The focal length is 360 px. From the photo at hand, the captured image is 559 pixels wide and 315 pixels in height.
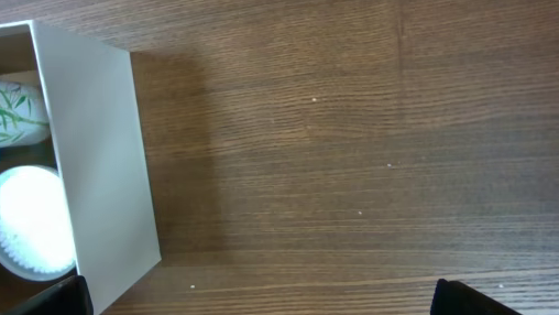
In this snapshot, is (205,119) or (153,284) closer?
(205,119)

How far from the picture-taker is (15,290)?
285 millimetres

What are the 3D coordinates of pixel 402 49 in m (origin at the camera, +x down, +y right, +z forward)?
(-0.082, 0.093, 0.274)

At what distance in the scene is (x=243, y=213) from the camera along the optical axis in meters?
0.302

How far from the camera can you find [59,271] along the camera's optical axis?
24.1 centimetres

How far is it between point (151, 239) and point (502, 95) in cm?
30.2

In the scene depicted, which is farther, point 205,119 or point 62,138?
point 205,119

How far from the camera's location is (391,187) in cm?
28.5

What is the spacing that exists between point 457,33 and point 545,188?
134mm

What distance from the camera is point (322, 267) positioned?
0.299 m

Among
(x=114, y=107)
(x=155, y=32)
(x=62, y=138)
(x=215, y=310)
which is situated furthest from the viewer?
(x=215, y=310)

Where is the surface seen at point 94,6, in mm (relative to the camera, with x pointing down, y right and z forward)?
(-129, -158, 299)

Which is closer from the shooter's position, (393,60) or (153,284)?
(393,60)

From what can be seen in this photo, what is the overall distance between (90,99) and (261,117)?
125 millimetres

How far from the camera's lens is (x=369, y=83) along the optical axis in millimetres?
279

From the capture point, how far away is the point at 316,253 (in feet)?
0.980

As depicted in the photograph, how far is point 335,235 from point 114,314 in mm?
221

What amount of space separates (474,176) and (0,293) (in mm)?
388

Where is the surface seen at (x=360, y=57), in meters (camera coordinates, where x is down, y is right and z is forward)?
(-0.077, 0.062, 0.278)

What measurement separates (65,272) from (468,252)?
301 millimetres

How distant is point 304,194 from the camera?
0.294 m

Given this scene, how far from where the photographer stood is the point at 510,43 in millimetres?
264

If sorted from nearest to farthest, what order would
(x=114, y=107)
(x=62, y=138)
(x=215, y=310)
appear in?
(x=62, y=138) → (x=114, y=107) → (x=215, y=310)
